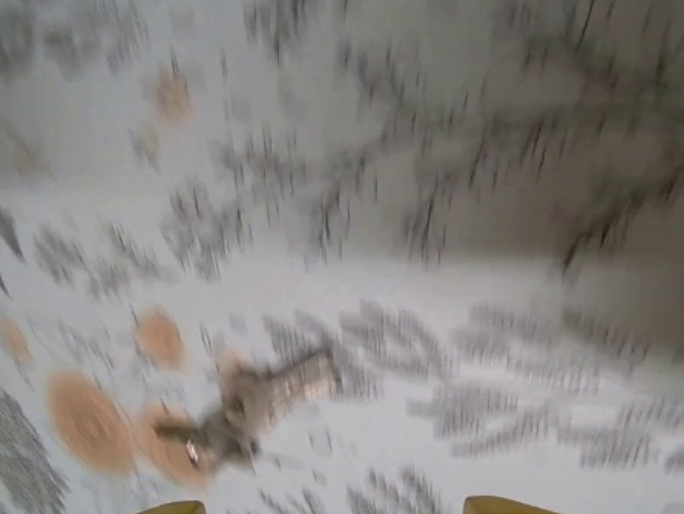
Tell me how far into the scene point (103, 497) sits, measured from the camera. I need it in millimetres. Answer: 214 millimetres
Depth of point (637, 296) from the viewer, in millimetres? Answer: 110 millimetres
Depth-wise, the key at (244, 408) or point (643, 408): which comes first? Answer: point (643, 408)
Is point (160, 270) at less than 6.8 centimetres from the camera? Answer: nope
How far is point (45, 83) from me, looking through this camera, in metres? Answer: 0.165 metres
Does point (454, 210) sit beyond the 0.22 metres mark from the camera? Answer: nope
